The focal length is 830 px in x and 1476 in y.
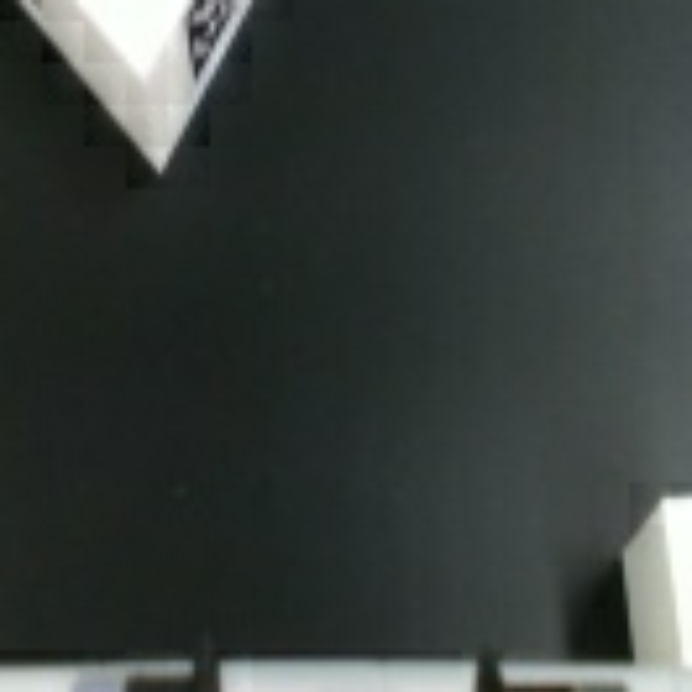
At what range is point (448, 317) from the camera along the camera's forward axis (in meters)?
0.248

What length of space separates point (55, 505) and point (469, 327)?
12.3 cm

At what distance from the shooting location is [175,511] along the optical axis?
0.231 meters

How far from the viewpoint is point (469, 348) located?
0.808ft

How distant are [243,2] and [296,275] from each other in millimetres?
57

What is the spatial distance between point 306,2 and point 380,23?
25mm

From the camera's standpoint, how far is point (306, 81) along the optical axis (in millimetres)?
265

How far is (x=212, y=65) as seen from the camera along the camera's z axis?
0.262 metres

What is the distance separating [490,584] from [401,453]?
32mm

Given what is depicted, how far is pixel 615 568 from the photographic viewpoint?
9.19 inches

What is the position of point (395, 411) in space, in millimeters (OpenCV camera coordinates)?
(14, 11, 241)

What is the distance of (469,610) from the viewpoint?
0.229 m

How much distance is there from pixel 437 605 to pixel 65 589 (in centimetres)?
10.2

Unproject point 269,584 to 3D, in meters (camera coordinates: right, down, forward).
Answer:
(-0.021, 0.037, 0.228)

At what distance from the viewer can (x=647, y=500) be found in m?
0.238

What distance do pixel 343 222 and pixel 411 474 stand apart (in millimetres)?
49

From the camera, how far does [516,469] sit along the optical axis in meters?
0.239

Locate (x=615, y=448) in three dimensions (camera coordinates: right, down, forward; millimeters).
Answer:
(77, 16, 241)
